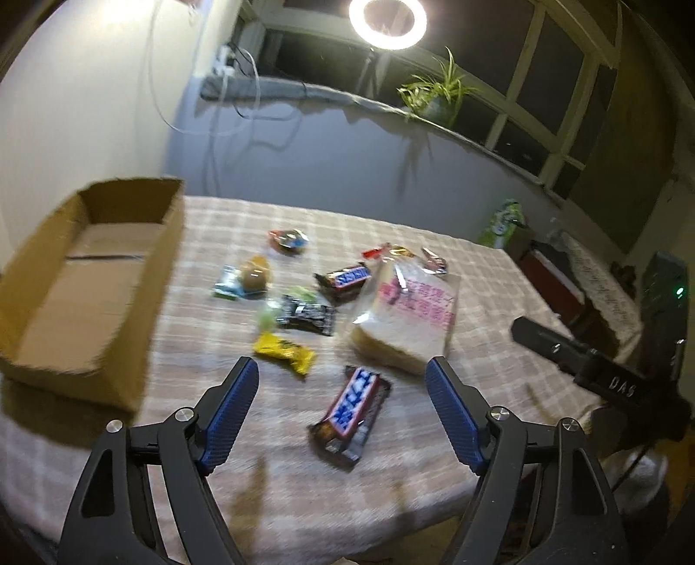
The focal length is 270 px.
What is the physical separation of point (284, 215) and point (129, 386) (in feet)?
0.998

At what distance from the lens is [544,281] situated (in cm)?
79.5

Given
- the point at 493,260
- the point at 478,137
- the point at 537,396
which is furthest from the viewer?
the point at 478,137

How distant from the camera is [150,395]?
0.140m

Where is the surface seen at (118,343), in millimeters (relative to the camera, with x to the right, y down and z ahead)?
(-128, 31, 110)

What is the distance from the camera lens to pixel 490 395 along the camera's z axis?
225 millimetres

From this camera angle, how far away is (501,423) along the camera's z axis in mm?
65

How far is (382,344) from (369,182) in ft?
2.277

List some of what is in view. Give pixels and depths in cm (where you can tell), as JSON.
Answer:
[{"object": "bagged bread loaf", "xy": [408, 319], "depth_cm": 22.5}, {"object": "empty cardboard box", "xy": [82, 278]}, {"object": "yellow candy", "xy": [285, 351], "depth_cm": 19.6}, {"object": "checked tablecloth", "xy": [486, 339], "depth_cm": 28.8}, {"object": "black packet", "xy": [306, 314], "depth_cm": 23.1}]

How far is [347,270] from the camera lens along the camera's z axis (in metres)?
0.282

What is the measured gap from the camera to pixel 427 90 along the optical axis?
61.5 cm

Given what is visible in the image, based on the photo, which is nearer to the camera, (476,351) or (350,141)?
(476,351)

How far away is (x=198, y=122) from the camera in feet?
1.846

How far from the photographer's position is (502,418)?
6.7 cm

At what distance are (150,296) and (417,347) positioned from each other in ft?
0.722

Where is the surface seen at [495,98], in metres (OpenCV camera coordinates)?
(0.990, -1.231, 1.189)

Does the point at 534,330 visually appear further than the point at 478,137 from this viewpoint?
No

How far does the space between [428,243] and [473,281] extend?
0.101 metres
